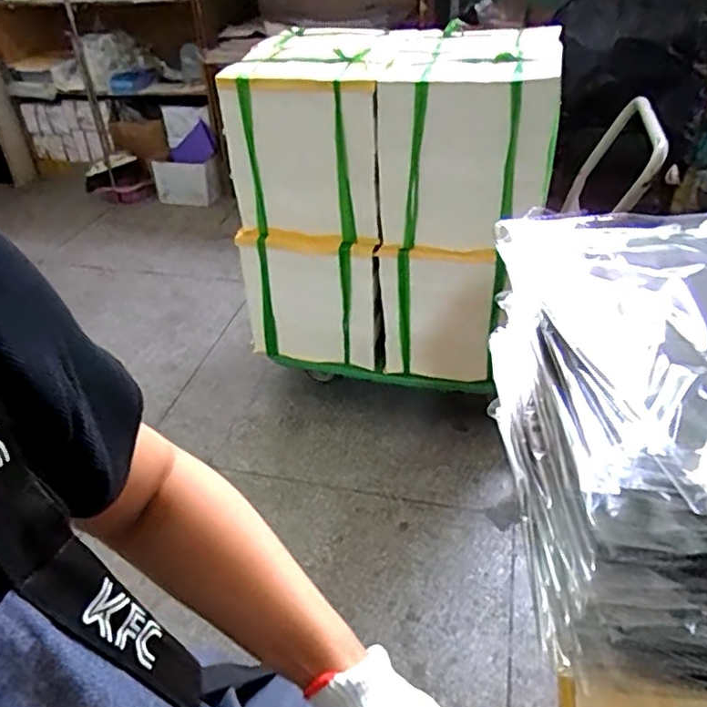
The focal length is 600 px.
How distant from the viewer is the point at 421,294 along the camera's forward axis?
4.994 ft

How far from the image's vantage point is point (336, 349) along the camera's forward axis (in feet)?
5.557

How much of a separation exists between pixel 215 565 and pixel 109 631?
0.168m

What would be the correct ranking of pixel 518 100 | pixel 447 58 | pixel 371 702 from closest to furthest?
1. pixel 371 702
2. pixel 518 100
3. pixel 447 58

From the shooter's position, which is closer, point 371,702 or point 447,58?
point 371,702

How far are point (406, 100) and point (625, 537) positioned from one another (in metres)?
1.156

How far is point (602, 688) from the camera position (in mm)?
411

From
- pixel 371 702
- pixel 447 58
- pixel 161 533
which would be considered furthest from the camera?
pixel 447 58

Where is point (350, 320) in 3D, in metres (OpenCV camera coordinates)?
(-0.009, -0.090, 1.624)

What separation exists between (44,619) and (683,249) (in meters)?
0.486

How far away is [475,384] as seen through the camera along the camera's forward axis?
1.623 meters

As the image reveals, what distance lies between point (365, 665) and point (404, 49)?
4.764 ft

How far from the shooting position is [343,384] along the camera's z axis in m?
1.921

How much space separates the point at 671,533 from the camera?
317 mm

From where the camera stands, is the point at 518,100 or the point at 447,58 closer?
the point at 518,100

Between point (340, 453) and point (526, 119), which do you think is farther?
point (340, 453)

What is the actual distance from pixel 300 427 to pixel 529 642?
829mm

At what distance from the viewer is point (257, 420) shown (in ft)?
5.882

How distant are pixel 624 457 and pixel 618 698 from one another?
207 millimetres

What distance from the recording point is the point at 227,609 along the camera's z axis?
0.406 meters

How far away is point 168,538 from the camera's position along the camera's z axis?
1.341 feet

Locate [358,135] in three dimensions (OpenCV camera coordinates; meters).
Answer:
(0.011, -0.490, 1.338)

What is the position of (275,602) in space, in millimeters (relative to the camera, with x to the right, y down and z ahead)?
(-52, 165, 397)
